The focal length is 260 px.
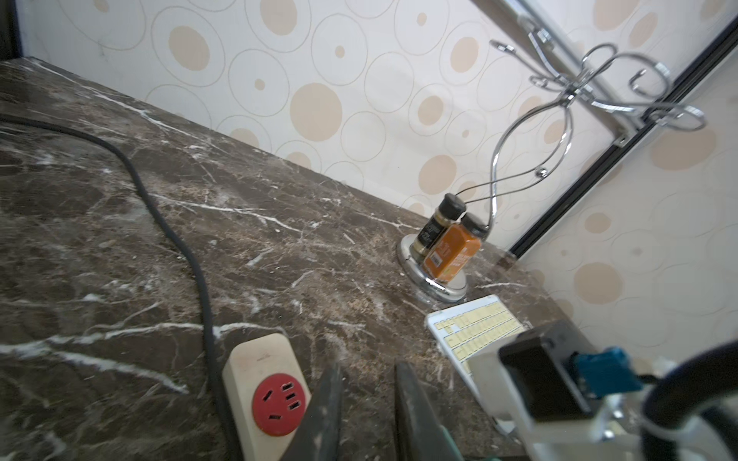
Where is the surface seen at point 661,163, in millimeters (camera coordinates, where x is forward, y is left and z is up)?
(646, -742, 157)

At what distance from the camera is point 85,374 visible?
0.535ft

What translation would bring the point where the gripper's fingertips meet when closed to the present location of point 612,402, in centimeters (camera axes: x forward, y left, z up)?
(1.1, -10.2, -1.6)

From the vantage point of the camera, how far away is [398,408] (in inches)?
3.41

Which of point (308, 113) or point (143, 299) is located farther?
point (308, 113)

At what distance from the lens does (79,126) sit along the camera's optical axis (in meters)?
0.31

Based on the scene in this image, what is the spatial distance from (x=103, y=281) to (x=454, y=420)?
0.34 metres

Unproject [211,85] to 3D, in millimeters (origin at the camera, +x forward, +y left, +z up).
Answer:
(459, 274, 241)

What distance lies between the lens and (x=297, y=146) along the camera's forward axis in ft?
1.82

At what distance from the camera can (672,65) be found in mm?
613

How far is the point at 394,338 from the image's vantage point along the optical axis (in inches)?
12.36

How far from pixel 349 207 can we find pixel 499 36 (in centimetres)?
43.5

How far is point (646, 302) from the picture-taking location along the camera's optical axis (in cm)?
60.3

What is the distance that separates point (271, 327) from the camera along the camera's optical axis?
24.8 cm

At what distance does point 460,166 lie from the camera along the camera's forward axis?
0.68 m

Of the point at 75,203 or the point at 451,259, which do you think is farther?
the point at 451,259

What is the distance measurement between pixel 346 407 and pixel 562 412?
0.572 feet

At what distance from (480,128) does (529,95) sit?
125 millimetres

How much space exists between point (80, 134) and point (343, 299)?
34.9 centimetres

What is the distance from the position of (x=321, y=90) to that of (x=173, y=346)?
46.2 centimetres

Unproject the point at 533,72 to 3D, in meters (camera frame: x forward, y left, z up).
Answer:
(0.569, -0.371, 0.325)

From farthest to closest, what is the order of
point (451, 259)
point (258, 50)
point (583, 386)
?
point (258, 50)
point (451, 259)
point (583, 386)

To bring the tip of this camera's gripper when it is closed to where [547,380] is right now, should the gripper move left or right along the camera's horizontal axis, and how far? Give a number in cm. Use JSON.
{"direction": "right", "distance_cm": 7.7}

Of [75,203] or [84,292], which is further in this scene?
[75,203]

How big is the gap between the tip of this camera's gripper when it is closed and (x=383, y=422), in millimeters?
179

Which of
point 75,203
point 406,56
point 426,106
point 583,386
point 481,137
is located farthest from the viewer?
point 481,137

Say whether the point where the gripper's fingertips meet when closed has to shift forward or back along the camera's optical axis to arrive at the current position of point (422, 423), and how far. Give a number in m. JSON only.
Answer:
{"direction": "back", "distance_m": 0.029}
